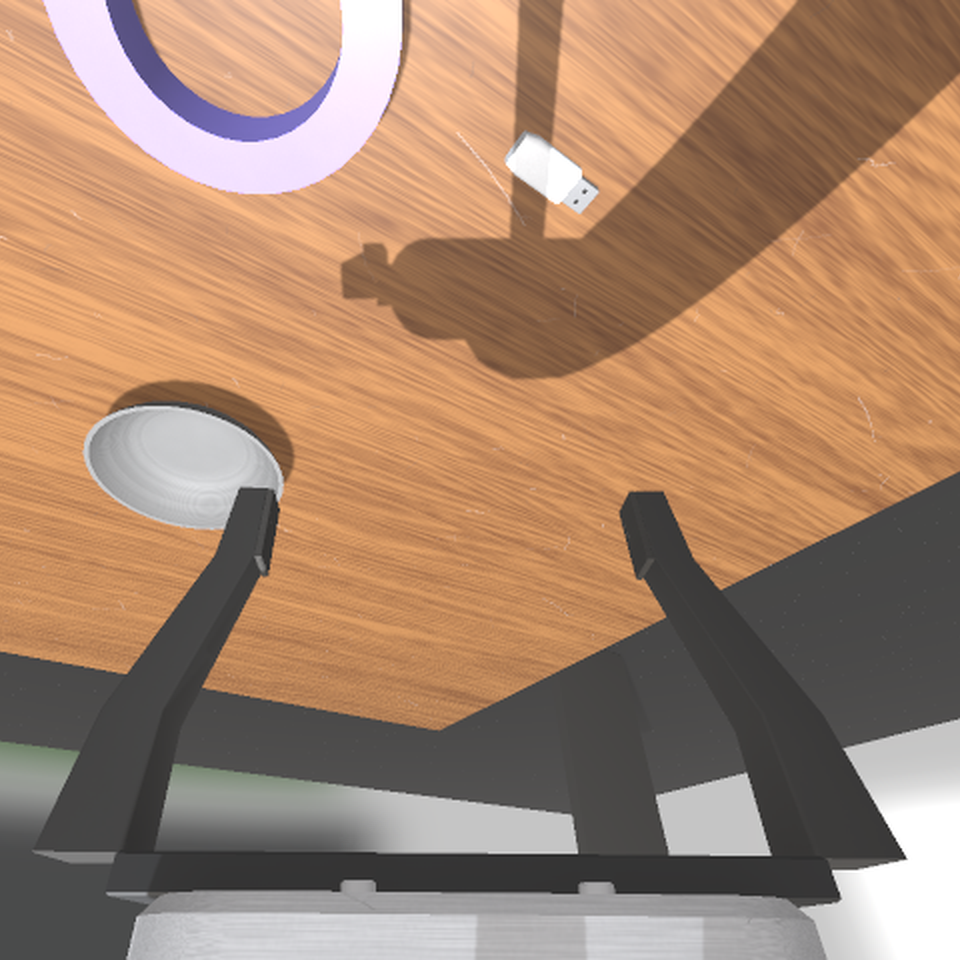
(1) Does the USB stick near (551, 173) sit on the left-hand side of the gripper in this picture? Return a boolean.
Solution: false
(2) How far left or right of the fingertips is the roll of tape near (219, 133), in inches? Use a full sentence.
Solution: Lining my fingers up with the roll of tape near (219, 133) takes a sideways move of 3.3 inches to the left.
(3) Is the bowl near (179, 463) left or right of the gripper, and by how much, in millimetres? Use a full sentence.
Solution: The side-to-side move that centers the gripper on the bowl near (179, 463) is 165 millimetres to the left.
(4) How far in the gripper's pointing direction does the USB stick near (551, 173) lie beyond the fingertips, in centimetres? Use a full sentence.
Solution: The forward offset of the USB stick near (551, 173) from the gripper's fingertips along the gripper's pointing direction is 16.6 centimetres.
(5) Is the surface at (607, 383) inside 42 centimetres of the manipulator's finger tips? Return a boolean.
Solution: true
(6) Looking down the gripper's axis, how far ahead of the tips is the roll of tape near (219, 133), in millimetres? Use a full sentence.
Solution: In the pointing direction, the distance still to close between the jaws and the roll of tape near (219, 133) is 152 millimetres.
